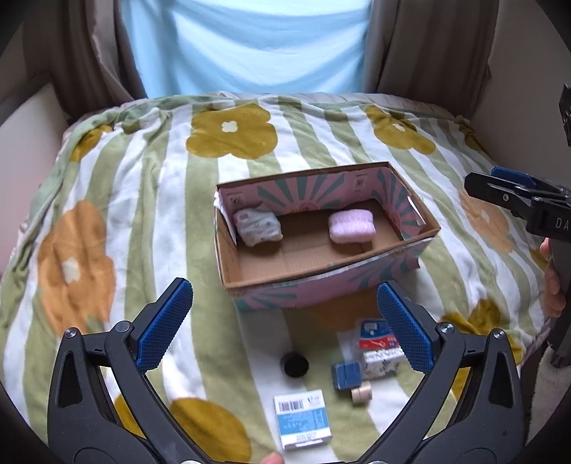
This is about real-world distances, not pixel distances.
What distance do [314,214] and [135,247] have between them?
0.348 meters

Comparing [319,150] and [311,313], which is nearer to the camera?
[311,313]

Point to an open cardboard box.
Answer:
(228, 250)

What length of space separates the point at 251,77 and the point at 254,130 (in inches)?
18.21

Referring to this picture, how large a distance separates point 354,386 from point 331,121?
0.703 meters

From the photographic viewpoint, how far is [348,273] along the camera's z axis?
263mm

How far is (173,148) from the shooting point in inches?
19.08

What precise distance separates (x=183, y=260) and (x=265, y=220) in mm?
158

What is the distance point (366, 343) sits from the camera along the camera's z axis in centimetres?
27.9

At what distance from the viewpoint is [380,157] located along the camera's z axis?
56.8 cm

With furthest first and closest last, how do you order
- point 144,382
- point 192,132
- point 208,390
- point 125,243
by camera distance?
point 192,132 → point 125,243 → point 208,390 → point 144,382

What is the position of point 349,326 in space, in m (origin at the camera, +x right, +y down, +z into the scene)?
(0.099, 0.155, 0.303)

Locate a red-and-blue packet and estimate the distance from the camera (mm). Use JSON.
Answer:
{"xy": [375, 334], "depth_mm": 284}

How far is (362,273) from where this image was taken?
0.911ft

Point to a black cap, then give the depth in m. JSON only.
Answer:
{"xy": [293, 364], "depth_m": 0.265}

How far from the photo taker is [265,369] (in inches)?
10.43

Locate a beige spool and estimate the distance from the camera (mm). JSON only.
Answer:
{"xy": [361, 395], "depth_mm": 231}

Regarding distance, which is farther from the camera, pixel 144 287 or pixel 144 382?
pixel 144 287

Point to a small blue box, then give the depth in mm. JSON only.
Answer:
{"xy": [345, 375], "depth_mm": 247}

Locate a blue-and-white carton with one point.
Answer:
(302,418)

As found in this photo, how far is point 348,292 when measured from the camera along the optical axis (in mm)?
324

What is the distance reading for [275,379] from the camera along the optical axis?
0.257 m

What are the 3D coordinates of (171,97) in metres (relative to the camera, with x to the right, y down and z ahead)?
(-0.402, -0.450, 0.608)
